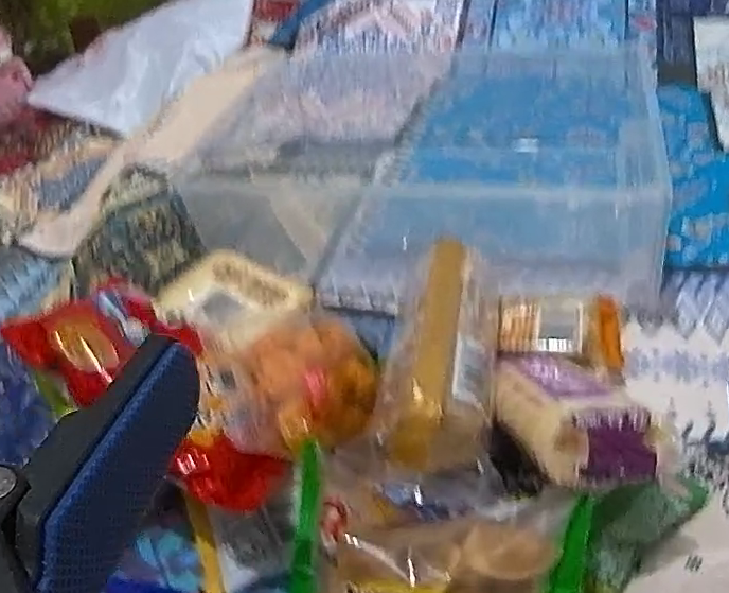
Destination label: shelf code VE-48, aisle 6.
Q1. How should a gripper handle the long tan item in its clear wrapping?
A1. Gently, without squeezing hard.

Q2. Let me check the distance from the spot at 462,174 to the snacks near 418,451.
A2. 247 millimeters

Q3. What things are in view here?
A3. There is a clear plastic bin, several packaged items that look like snacks, patterned fabrics, and part of a dark blue and black gripper.

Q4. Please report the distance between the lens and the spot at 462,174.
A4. 417 millimeters

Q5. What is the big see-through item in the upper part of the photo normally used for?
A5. It is normally used for storing and carrying things.

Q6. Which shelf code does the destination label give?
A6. The label gives shelf code VE-48.

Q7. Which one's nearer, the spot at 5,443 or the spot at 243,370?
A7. the spot at 243,370

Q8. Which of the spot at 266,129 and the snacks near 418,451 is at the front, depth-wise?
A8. the snacks near 418,451

